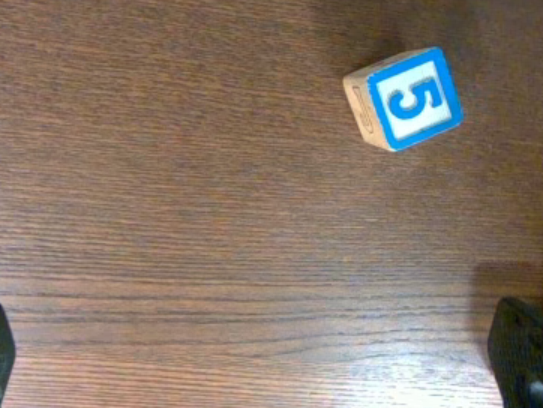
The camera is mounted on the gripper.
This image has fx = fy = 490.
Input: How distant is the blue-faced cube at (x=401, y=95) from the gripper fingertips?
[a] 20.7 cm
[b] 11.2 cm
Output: [b] 11.2 cm
